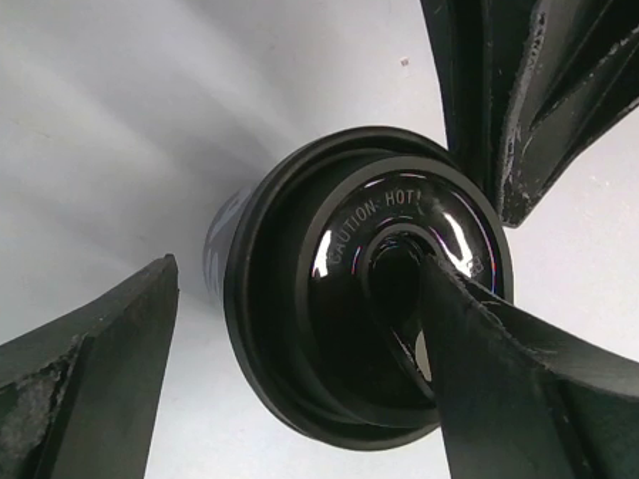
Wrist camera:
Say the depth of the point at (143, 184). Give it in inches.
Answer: I'd estimate 8.7 inches.
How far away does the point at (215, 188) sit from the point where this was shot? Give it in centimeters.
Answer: Somewhere near 23.3 centimeters.
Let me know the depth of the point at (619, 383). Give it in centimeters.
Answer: Depth: 7.1 centimeters.
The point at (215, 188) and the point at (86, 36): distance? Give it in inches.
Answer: Around 3.1 inches.
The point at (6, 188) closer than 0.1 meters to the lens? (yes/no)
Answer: No
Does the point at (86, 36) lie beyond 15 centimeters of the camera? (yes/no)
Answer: Yes
